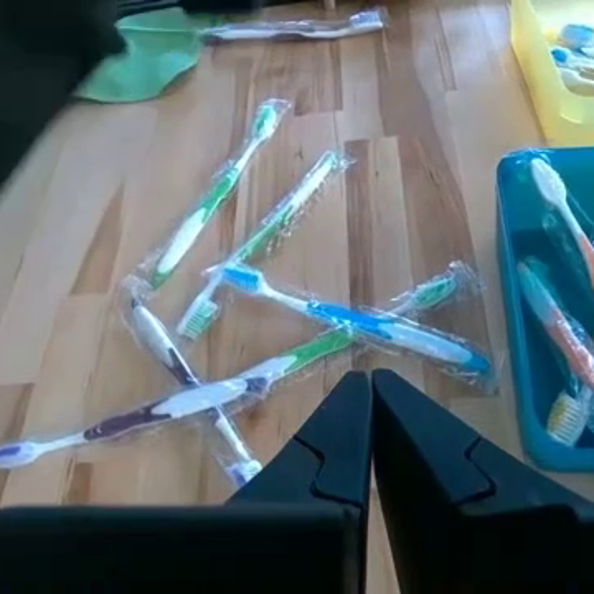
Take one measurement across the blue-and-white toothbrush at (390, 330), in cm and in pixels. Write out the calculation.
Real size: about 18.6 cm
Edge pixels: (222, 267), (491, 368)
Size in pixels = sqrt((491 - 222)^2 + (368 - 267)^2) = 287 px
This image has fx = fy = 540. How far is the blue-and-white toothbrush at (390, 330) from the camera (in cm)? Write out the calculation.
Depth = focal length * real size / size in pixels = 540 * 18.6 / 287 = 35.0 cm
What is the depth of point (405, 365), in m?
0.33
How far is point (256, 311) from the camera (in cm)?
36.9
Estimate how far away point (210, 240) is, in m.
0.41
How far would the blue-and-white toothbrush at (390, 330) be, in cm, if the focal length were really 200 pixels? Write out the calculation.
Depth = focal length * real size / size in pixels = 200 * 18.6 / 287 = 13.0 cm
